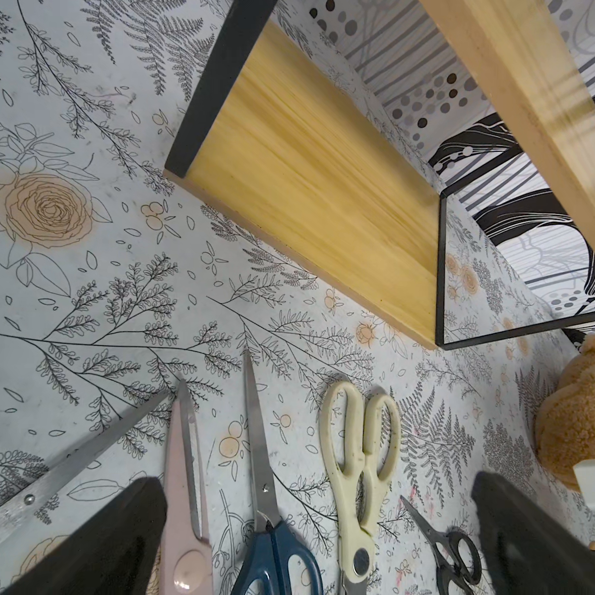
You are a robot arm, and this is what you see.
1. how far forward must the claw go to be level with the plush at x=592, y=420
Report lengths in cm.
about 22.7 centimeters
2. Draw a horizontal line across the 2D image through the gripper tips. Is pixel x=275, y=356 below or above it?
above
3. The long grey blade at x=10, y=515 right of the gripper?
no
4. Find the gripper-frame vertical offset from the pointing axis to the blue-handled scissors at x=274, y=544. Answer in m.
down by 0.119 meters
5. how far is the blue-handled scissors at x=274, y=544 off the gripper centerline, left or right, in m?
left by 0.022 meters
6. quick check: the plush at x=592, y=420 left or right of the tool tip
right
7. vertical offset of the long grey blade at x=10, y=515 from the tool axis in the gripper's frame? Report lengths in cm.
down by 4.8 centimeters
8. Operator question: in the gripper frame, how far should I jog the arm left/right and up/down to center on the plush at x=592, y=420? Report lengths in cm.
right by 32.7 centimeters, down by 20.6 centimeters
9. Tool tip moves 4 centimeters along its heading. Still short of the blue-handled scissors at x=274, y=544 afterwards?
yes
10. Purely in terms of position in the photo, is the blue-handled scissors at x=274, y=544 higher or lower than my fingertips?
lower
